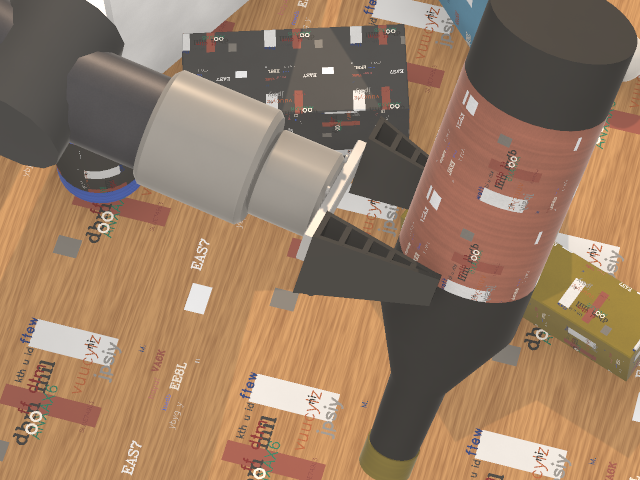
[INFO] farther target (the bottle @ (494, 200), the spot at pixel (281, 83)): The spot at pixel (281, 83)
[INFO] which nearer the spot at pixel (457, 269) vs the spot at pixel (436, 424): The spot at pixel (457, 269)
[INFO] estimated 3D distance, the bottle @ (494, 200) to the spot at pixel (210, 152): 15 cm
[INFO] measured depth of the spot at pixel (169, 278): 175 cm
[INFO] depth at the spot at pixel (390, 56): 174 cm
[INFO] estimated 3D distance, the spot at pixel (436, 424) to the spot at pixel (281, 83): 25 cm
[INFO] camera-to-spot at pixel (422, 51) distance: 183 cm
